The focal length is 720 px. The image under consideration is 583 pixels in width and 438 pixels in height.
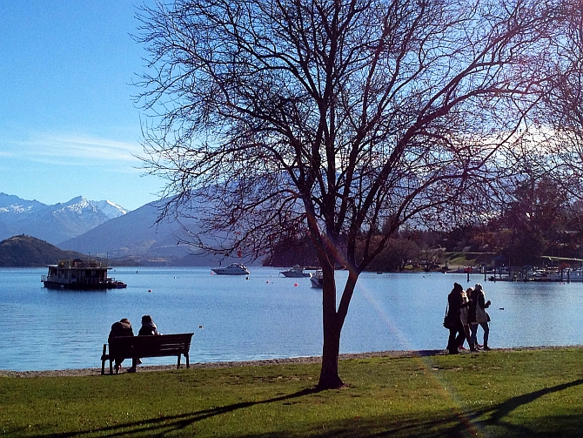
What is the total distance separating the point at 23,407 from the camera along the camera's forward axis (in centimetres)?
1175

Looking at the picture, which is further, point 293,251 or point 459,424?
point 293,251

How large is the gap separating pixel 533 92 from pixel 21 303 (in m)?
71.1

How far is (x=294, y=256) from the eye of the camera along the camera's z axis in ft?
45.6

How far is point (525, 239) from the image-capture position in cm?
1548

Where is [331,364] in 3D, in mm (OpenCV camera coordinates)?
(743, 2669, 13297)

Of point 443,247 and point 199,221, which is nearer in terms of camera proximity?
point 199,221

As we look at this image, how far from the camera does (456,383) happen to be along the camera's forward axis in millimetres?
13953

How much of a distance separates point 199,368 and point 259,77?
31.4ft

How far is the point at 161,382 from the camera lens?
50.8ft

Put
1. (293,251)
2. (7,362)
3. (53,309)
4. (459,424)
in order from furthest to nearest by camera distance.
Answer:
(53,309) > (7,362) > (293,251) > (459,424)

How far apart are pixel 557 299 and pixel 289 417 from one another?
69.6 metres

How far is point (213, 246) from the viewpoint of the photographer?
41.8 ft

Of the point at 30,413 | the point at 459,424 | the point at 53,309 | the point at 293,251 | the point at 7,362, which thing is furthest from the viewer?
the point at 53,309

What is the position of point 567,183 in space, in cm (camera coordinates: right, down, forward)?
(462, -60, 1211)

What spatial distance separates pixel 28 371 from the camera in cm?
2220

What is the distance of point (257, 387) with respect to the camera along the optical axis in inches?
576

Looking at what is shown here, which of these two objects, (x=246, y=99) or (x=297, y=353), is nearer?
(x=246, y=99)

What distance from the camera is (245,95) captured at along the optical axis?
482 inches

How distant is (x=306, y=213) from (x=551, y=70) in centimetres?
476

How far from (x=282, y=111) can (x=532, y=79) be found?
421 centimetres

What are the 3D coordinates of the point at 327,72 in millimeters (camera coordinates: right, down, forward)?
(615, -2491, 12336)

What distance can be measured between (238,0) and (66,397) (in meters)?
7.76
